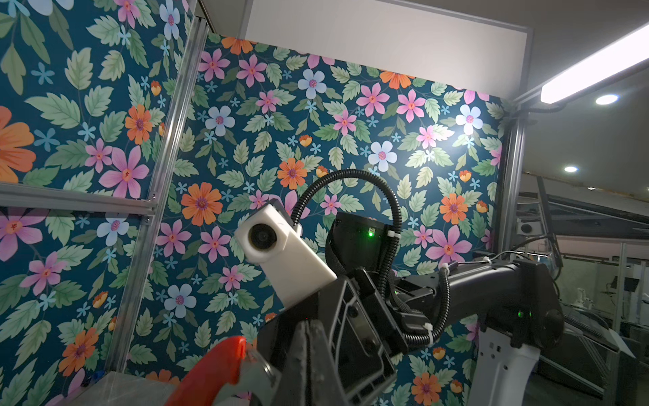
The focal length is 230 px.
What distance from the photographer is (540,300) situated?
31.9 centimetres

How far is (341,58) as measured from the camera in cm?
70.9

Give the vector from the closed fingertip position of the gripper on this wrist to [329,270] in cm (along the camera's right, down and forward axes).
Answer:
(1.2, 0.0, 9.1)

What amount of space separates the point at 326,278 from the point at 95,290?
61.7 centimetres

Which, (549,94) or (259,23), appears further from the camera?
(259,23)

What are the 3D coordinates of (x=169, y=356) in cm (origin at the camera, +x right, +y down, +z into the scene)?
(-39.6, 39.2, 62.4)

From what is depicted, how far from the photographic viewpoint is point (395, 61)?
2.331 ft

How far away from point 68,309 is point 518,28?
139.6cm

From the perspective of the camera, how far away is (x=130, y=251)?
60.0 centimetres

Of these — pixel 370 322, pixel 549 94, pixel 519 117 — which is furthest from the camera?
pixel 519 117

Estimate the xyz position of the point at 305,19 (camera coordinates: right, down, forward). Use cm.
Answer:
(-2.5, -55.3, 72.4)

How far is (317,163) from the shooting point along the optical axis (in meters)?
0.669

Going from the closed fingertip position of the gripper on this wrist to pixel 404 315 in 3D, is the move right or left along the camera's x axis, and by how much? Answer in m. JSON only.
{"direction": "right", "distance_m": 0.091}

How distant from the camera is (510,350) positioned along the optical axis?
0.335 metres

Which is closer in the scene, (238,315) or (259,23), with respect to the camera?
(238,315)

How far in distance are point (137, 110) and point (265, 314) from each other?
0.578m

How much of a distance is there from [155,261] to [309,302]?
0.650m

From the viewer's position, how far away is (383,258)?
8.77 inches

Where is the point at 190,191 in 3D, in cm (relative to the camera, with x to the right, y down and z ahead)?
(-35.2, -3.6, 65.1)

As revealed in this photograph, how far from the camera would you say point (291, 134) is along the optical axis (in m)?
0.671

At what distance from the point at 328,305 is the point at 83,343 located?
0.679m

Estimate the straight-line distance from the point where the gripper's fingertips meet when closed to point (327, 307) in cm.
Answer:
5.4

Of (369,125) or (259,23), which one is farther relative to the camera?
(259,23)

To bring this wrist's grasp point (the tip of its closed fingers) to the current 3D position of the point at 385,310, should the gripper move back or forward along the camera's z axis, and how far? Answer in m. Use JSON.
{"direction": "forward", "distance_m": 0.074}

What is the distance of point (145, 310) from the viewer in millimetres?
628

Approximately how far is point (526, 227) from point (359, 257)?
68.5 centimetres

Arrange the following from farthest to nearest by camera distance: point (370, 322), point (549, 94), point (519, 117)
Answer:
point (519, 117), point (549, 94), point (370, 322)
